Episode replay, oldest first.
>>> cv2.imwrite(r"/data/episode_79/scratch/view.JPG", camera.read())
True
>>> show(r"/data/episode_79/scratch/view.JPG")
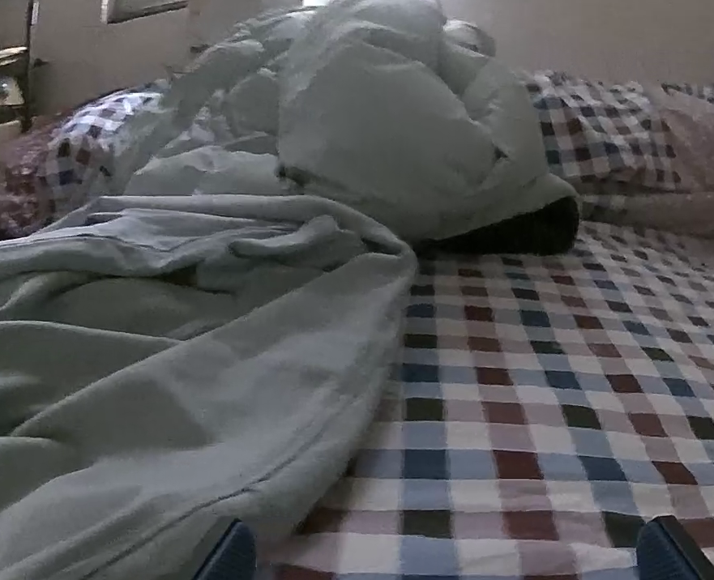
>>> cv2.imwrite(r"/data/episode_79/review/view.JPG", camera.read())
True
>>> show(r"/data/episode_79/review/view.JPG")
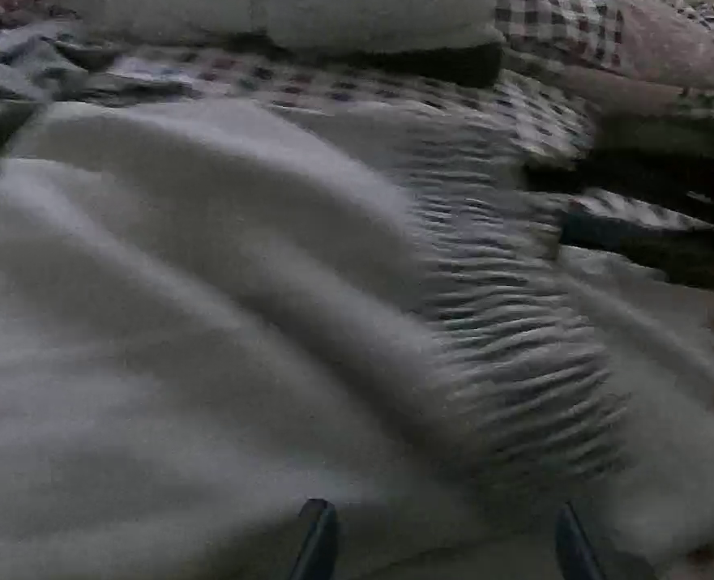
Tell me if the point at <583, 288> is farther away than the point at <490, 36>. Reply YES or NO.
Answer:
NO.
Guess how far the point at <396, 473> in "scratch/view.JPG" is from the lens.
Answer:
Approximately 24.3 centimeters.
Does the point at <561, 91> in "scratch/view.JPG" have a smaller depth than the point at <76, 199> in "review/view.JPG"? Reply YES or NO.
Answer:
NO.
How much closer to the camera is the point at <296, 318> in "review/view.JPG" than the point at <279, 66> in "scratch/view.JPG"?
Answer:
47.1 centimeters.
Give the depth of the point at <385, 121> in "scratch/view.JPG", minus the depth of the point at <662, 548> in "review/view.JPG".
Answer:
27.6 centimeters.
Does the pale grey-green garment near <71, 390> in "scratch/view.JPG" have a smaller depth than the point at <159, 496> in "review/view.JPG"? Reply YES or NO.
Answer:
NO.
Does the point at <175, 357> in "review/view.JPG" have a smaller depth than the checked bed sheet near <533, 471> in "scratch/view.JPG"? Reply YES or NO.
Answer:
YES.
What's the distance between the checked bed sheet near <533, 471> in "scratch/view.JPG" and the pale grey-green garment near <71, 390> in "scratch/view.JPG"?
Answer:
Approximately 25.8 centimeters.
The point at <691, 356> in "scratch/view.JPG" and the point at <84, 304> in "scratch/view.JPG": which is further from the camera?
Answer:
The point at <691, 356> in "scratch/view.JPG".
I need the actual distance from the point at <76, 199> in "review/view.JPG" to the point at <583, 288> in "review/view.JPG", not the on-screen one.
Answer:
Approximately 29.5 centimeters.
